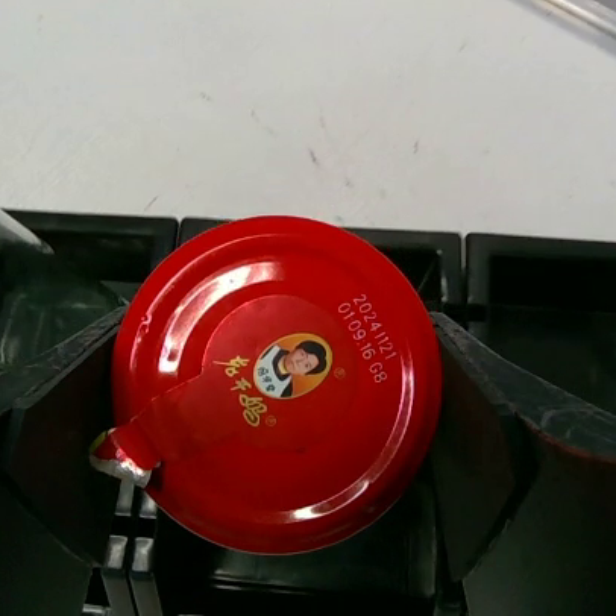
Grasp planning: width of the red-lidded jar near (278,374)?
Around 0.062m across.
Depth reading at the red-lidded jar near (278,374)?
The depth is 0.111m.
